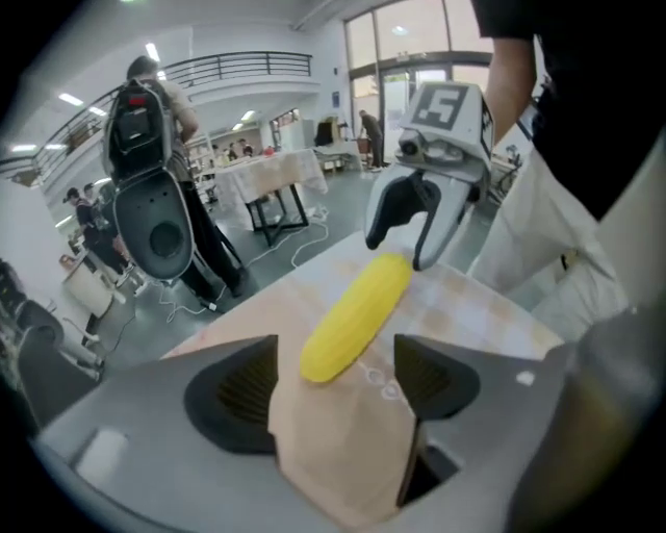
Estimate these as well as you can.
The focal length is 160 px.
Query: Find the corn cob. Give the pixel, then the depth in meters. Not visible? Then just say unknown.
Result: (358,313), 0.136 m
Query: How far away does the surface at (332,276) sit from the point where this was shot? Reply in plain English.
Result: The surface at (332,276) appears at a camera distance of 0.217 m.
